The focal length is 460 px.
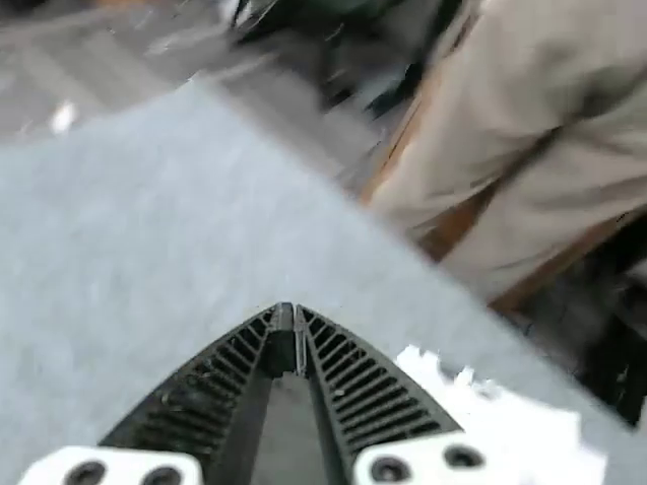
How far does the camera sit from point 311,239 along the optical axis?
40.5 centimetres

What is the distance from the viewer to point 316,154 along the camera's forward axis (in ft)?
4.704

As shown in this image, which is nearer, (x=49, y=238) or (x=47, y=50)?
(x=49, y=238)

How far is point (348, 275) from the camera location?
39.6 centimetres

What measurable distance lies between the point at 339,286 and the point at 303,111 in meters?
1.234

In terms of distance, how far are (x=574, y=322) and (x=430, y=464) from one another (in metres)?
1.370

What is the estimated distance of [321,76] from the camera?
1.638 meters

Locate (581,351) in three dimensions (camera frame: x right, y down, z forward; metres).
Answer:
(0.666, 0.282, 1.220)

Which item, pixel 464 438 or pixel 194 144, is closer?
pixel 464 438

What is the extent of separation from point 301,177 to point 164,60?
1.303 meters

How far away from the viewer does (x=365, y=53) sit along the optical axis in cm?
176.8

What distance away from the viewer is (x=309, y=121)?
150.7cm

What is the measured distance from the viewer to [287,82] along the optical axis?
1.587 m

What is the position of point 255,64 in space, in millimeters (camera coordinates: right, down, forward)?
(-237, -622, 1603)

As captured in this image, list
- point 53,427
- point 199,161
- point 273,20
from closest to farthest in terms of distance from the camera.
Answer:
1. point 53,427
2. point 199,161
3. point 273,20

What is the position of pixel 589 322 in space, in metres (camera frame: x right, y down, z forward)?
(0.716, 0.214, 1.272)

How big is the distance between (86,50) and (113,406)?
1500 mm

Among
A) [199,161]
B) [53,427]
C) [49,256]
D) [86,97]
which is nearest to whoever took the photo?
[53,427]

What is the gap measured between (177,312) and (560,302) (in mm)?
1213

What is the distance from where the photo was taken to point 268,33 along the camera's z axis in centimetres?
173.1

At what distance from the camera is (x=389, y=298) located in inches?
15.45

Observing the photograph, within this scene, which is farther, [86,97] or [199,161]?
[86,97]

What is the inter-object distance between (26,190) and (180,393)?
0.364 metres
